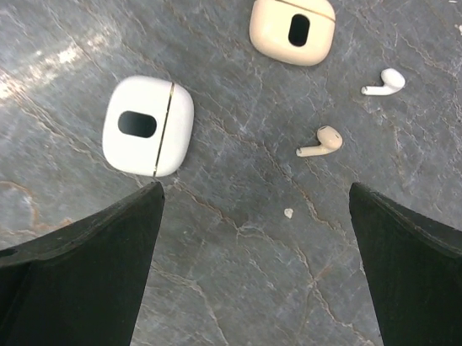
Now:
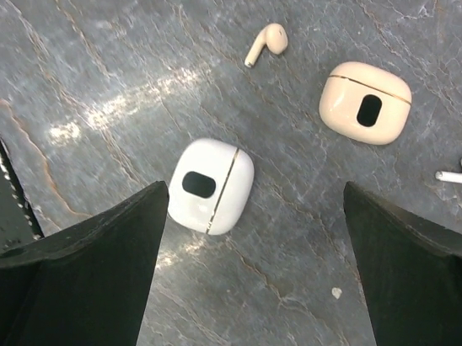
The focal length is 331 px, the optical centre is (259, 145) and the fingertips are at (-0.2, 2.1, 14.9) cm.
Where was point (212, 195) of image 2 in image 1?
[154, 134]
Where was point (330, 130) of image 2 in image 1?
[263, 57]
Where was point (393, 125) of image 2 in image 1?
[322, 43]
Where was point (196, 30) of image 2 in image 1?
out of view
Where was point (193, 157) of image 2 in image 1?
[126, 94]
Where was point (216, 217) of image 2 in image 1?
[161, 158]
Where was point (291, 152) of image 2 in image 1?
[227, 83]
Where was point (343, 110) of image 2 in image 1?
[274, 33]
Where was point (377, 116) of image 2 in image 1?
[306, 36]
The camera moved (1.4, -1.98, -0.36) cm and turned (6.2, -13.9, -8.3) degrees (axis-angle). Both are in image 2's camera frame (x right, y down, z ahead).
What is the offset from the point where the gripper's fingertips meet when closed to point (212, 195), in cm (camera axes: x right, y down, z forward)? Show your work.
In image 1: (154, 134)
Lens distortion: small
Corrected for the turn = (154, 134) rotated by (-6.2, 13.9, 8.3) degrees = (237, 161)
Parallax in y = 161 - 195 = -34 px
Pixels from centre = 161 - 145 = 16 px
Depth = (focal length * move down - pixels from centre * move ahead) / parallax = (331 * (-1.98) - 16 * (-0.36)) / (-34) = (-655.38 - (-5.76)) / (-34) = -649.62 / (-34) = 19.1 cm
Right of the camera = (x - centre x) * depth / focal length = (212 - 259) * 19.1 / 331 = -2.7 cm
Down from the camera = (y - centre y) * depth / focal length = (195 - 145) * 19.1 / 331 = 2.9 cm
Offset = (right, down, depth) - fingertips = (-2.7, 2.9, 19.1) - (-0.2, 2.1, 14.9) = (-2.5, 0.8, 4.2) cm
Is that point where the fingertips would close? no
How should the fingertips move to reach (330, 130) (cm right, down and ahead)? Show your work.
In image 1: (263, 57)
Lens distortion: small
Corrected for the turn = (263, 57) rotated by (-6.2, 13.9, 8.3) degrees = (354, 99)
Parallax in y = 99 - 130 = -31 px
Pixels from centre = 99 - 145 = -46 px
Depth = (focal length * move down - pixels from centre * move ahead) / parallax = (331 * (-1.98) - (-46) * (-0.36)) / (-31) = (-655.38 - 16.56) / (-31) = -671.94 / (-31) = 21.7 cm
Right of the camera = (x - centre x) * depth / focal length = (330 - 259) * 21.7 / 331 = 4.7 cm
Down from the camera = (y - centre y) * depth / focal length = (130 - 145) * 21.7 / 331 = -1.0 cm
Offset = (right, down, depth) - fingertips = (4.7, -1.0, 21.7) - (-0.2, 2.1, 14.9) = (4.9, -3.1, 6.8) cm
Is that point where the fingertips would close? no
